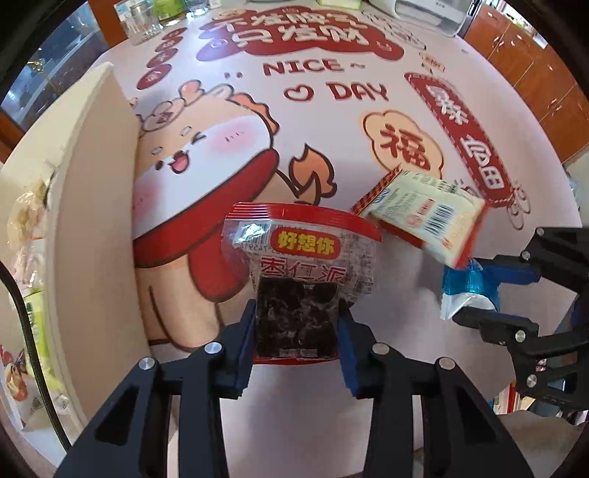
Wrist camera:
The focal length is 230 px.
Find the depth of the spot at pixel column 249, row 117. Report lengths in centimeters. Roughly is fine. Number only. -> 17
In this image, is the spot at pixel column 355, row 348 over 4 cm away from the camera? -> Yes.
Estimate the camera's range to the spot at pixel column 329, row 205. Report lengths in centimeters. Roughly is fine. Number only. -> 15
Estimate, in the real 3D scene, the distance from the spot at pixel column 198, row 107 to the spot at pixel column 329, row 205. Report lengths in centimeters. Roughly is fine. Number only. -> 16
